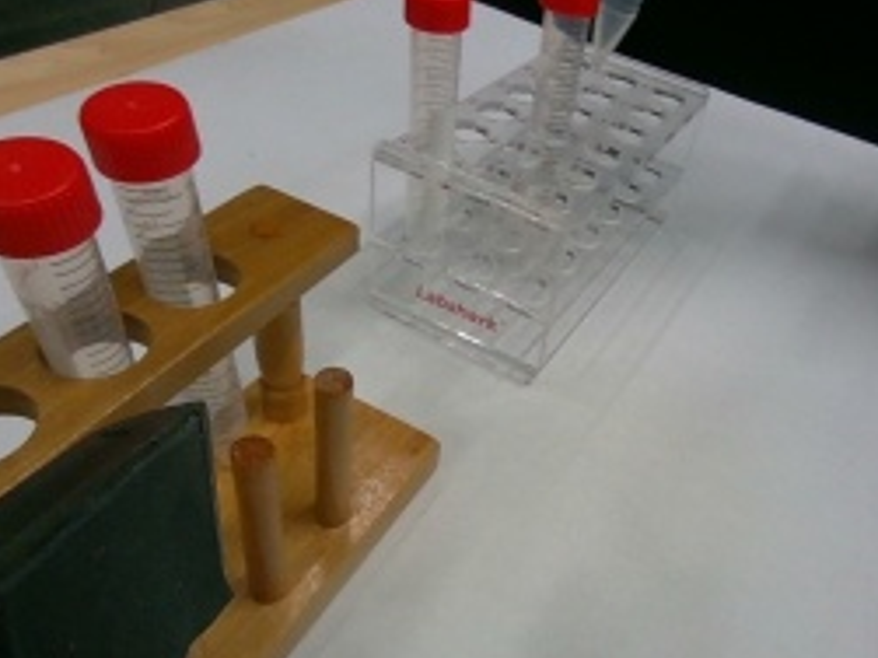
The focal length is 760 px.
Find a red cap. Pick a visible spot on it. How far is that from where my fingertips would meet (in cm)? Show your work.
Where the fingertips would meet: at (575, 457), depth ≈ 11.4 cm
Red cap: at (19, 180), depth ≈ 12.5 cm
Ahead = object depth - fingertip depth = 12.5 - 11.4 = 1.1 cm
Right of the fingertips ≈ -9.1 cm
Down from the fingertips ≈ -4.5 cm
Total distance = √(ahead² + right² + down²) = √(1.1² + (-9.1)² + (-4.5)²) = 10.2 cm
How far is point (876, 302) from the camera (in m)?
0.378
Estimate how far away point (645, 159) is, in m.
0.306
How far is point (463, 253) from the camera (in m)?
0.300
